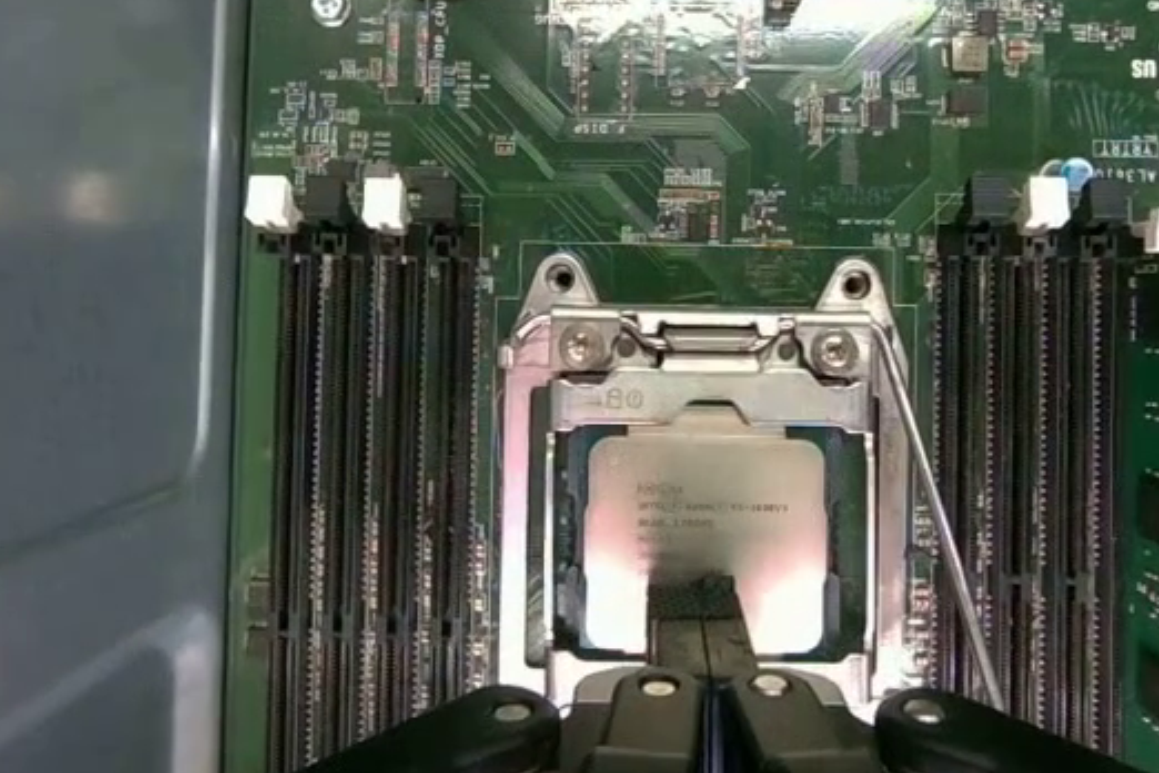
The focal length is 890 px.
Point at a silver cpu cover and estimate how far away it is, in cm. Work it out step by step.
Location: (684, 443)
Edge pixels: (501, 478), (906, 481)
Span in the image = √((906 − 501)² + (481 − 478)²) = 405 px
True span ≈ 7.5 cm
Distance from the camera = focal length × true span / span in the image = 890 × 7.5 / 405 = 16.5 cm
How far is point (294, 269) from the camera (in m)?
0.165
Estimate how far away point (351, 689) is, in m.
0.165
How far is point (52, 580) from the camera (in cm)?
12.3
